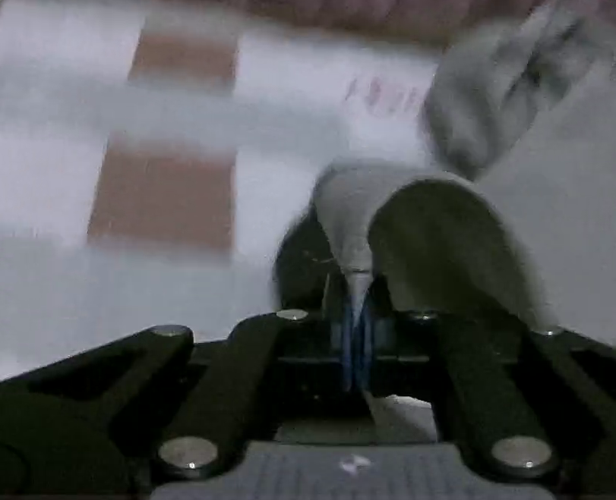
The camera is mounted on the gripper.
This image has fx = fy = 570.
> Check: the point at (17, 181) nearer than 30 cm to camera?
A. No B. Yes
B. Yes
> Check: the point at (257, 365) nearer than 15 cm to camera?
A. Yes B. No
A. Yes
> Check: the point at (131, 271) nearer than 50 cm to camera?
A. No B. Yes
B. Yes
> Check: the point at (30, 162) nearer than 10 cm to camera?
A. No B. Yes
A. No
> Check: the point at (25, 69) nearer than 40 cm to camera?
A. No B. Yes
B. Yes
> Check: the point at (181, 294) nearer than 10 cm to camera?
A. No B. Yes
A. No
